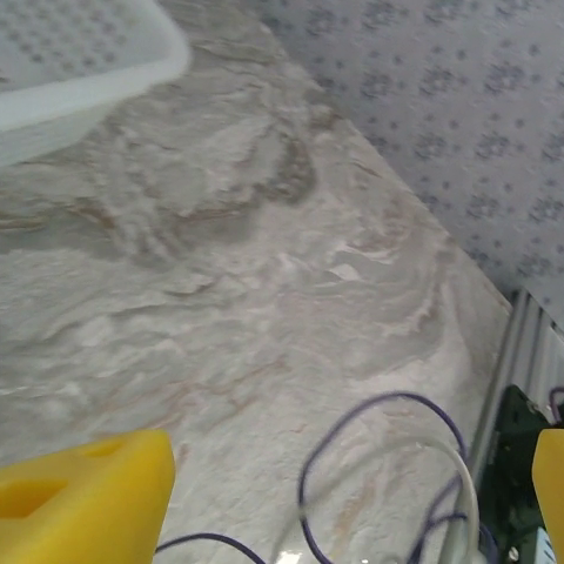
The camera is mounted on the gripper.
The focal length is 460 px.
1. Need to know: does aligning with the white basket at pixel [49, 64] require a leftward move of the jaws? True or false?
true
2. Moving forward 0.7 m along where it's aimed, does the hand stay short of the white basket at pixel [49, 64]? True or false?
false
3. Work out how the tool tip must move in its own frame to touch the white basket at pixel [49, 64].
0.210 m to the left / 0.072 m up / 0.279 m forward
